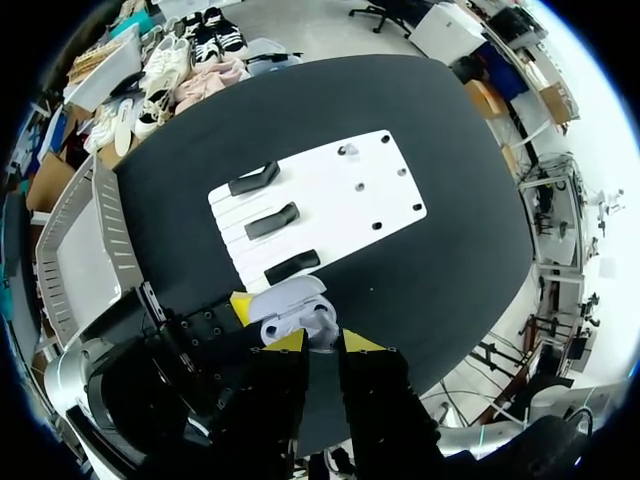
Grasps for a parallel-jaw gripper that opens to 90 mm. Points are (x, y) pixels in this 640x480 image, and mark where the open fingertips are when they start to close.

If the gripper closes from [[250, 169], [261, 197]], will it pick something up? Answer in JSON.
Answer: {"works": true}

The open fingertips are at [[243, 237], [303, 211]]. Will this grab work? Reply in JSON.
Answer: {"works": true}

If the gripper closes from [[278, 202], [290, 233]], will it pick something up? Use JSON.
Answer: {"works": true}

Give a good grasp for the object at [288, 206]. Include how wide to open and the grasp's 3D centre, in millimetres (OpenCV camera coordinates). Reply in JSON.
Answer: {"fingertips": [[265, 209], [279, 238]], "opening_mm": 42, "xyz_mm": [-66, -35, 263]}

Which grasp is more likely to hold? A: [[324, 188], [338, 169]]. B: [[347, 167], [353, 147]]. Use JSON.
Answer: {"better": "B", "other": "misses"}

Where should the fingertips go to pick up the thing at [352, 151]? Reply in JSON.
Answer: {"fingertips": [[340, 173], [350, 136]]}

